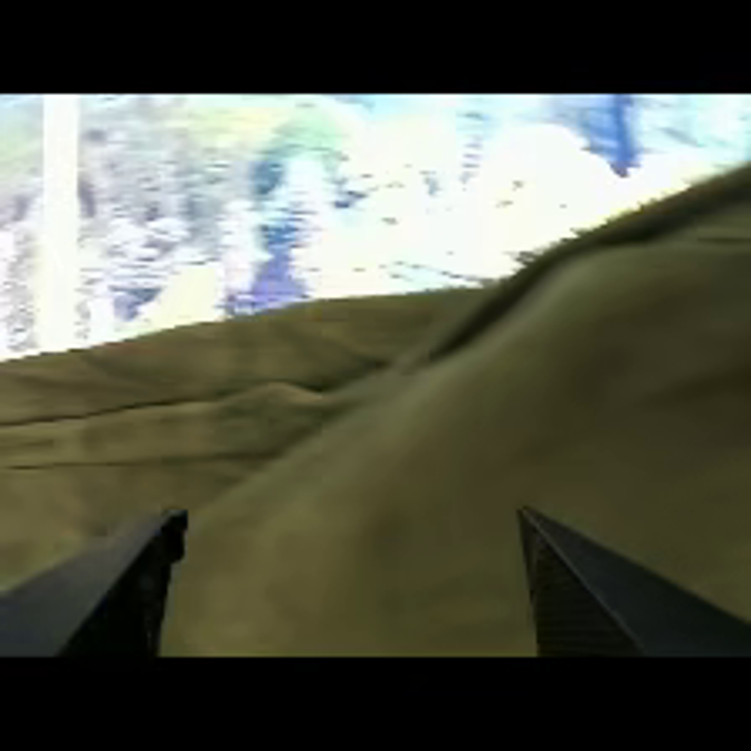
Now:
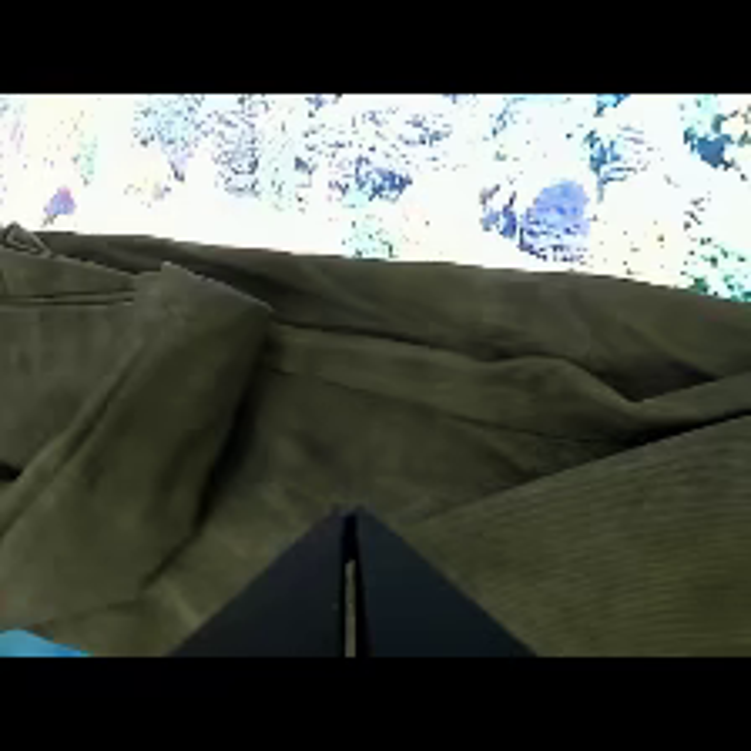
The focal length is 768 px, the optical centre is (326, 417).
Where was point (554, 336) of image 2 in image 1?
[272, 365]
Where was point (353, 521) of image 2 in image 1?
on the gripper
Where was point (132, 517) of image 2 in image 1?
out of view
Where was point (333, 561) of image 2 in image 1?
on the gripper
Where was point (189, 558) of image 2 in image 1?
out of view
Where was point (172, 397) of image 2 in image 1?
out of view
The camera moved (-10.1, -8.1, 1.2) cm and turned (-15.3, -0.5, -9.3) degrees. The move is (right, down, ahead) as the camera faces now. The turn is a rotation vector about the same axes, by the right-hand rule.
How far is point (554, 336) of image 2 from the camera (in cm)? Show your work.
In image 1: (272, 365)
Lens distortion: small
Without the rotation = (272, 365) rotated by (15.3, 0.5, 9.3) degrees = (303, 143)
Parallax in x = 303 - 554 = -251 px
Pixels from centre = 303 - 326 = -23 px
Depth = (focal length · move right - pixels from centre · move ahead) / parallax = (768 · (-10.1) - (-23) · 1.2) / (-251) = (-7756.8 - (-27.6)) / (-251) = -7729.2 / (-251) = 30.8 cm
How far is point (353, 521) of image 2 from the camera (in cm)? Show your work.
In image 1: it moves with the camera, so can't triangulate
Estimated depth ≈ 15.3 cm
